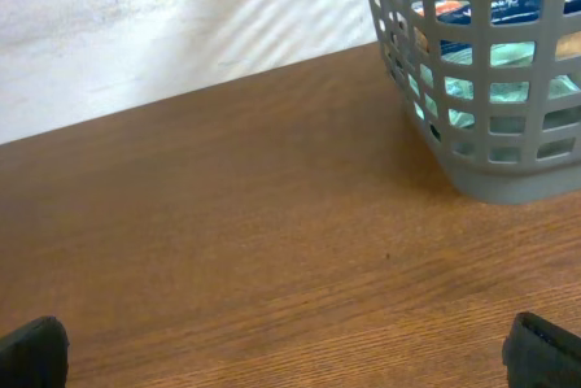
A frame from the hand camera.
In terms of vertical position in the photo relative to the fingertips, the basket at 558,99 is further up.
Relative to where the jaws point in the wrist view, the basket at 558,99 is 1.5cm up.
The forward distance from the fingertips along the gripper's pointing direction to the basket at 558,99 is 16.1cm.
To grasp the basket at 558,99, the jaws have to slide right.
